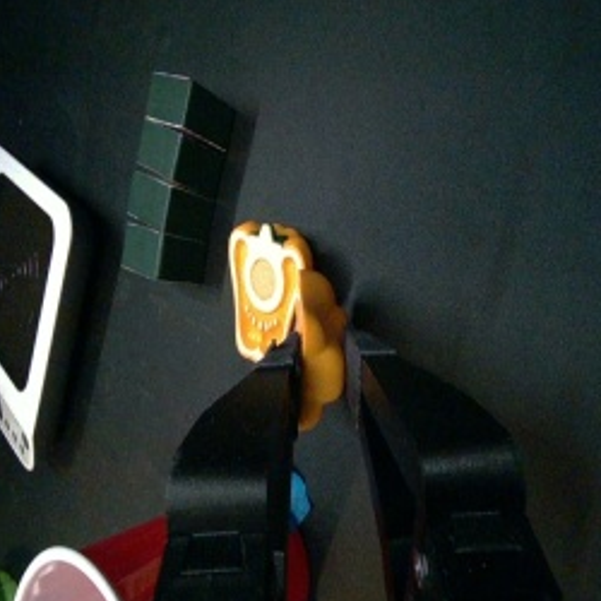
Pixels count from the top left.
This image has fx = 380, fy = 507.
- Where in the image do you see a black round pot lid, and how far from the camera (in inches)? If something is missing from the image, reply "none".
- none
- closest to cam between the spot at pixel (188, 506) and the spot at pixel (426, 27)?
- Should be the spot at pixel (188, 506).
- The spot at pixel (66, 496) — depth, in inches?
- Approximately 13.1 inches.
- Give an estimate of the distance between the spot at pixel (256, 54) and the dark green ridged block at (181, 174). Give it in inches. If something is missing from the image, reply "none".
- I get 2.9 inches.
